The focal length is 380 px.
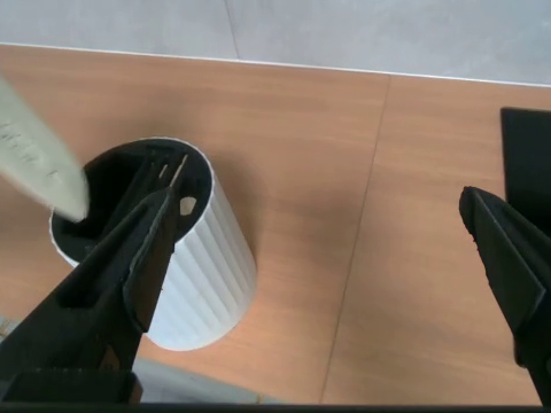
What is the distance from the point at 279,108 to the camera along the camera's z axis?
0.70 m

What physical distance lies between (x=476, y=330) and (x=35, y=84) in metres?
1.01

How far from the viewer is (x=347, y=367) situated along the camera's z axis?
1.360 feet

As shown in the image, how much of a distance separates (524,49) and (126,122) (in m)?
0.73

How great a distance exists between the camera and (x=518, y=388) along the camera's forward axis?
375 millimetres

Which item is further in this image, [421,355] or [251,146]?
[251,146]

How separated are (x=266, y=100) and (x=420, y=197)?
351mm

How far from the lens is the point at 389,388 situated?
395 mm

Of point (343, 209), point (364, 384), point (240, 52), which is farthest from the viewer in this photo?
point (240, 52)

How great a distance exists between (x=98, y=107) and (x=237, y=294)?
1.924 ft

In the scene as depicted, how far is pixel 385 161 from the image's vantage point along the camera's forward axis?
1.921ft

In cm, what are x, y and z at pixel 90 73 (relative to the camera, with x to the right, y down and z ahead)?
(-42.2, -30.3, 87.3)

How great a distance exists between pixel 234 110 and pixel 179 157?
1.257 ft

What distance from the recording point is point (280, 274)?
496 mm

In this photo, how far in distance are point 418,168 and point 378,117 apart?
13.1cm

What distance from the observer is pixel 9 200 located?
2.191 feet

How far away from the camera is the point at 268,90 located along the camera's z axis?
74.0 cm

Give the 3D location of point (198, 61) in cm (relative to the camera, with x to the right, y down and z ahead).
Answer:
(-16.8, -31.7, 82.5)

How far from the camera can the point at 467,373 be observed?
39.0 centimetres

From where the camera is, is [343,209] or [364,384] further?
[343,209]

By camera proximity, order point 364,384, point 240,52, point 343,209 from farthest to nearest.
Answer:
point 240,52 → point 343,209 → point 364,384

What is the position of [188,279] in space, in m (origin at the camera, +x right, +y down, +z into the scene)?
(-0.076, 0.064, 0.334)

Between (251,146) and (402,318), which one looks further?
(251,146)
